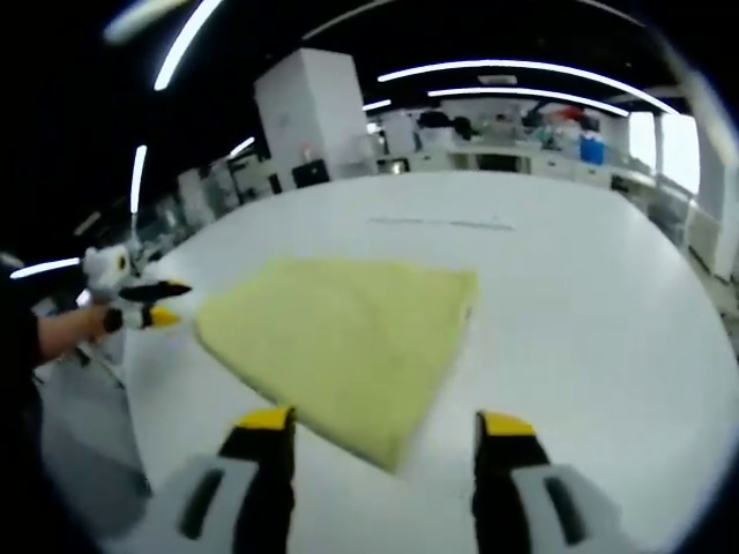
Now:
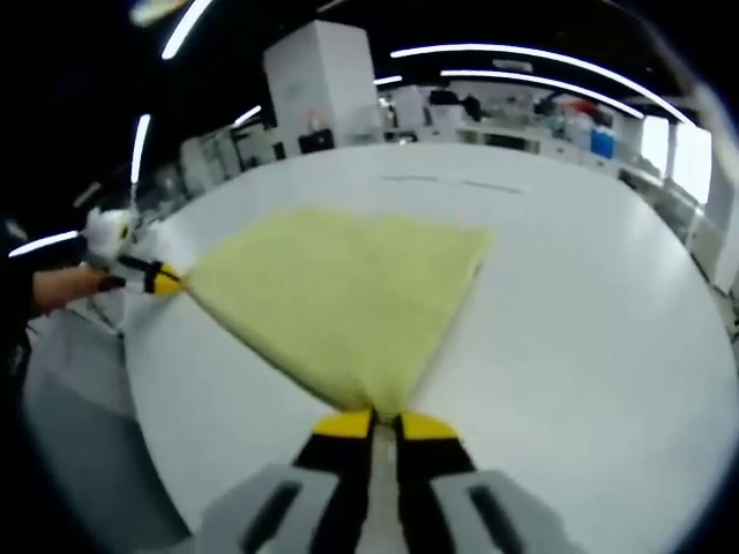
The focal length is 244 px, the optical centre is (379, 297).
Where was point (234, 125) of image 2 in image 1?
[230, 156]
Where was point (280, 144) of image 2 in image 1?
[275, 176]
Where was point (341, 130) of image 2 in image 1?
[333, 160]
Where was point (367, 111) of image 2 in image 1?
[358, 139]
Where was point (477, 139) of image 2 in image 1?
[468, 161]
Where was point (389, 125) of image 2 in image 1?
[381, 152]
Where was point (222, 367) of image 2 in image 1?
[224, 436]
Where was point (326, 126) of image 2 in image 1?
[318, 156]
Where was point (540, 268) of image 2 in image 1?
[526, 326]
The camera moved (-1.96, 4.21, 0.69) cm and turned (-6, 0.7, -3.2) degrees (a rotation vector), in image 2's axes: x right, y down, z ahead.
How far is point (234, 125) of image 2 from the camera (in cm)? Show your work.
Match in image 1: (230, 156)
Lens distortion: too large to triangulate
Depth by eye ≈ 387.6 cm
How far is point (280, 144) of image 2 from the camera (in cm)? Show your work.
Match in image 1: (275, 176)
Lens distortion: too large to triangulate
Depth by eye ≈ 258.1 cm
